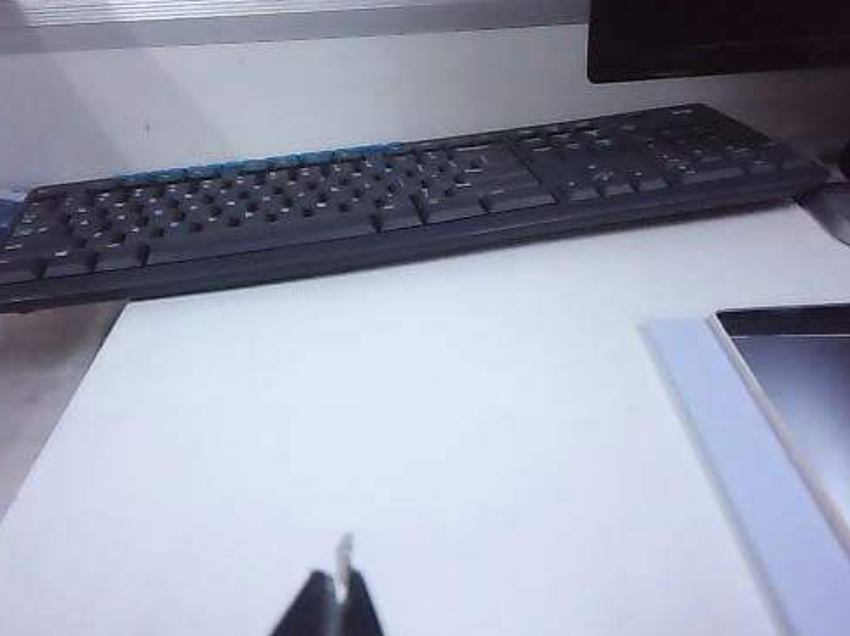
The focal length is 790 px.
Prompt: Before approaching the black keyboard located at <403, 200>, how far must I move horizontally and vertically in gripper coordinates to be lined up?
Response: Go 0.001 m to the left and 0.082 m down.

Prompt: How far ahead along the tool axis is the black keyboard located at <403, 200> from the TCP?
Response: Estimated 0.312 m.

